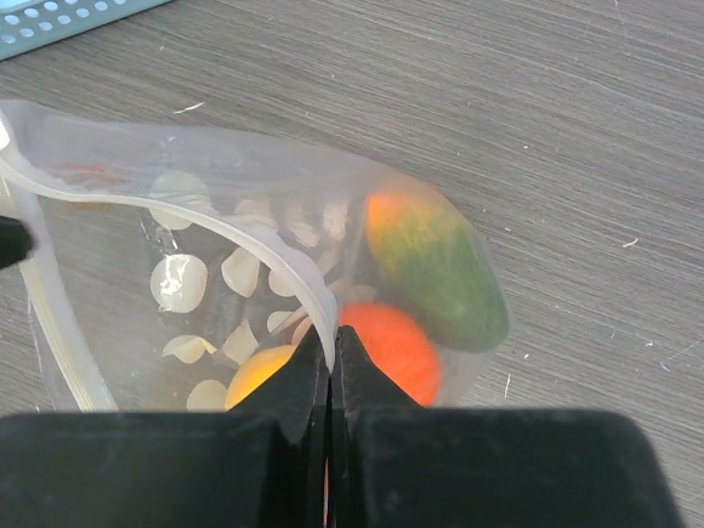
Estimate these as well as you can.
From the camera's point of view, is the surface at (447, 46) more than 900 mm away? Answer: Nope
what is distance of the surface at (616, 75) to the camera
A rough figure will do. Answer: 37 cm
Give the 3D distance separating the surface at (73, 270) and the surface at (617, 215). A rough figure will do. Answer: 40 cm
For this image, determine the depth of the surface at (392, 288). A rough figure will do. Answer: 33 cm
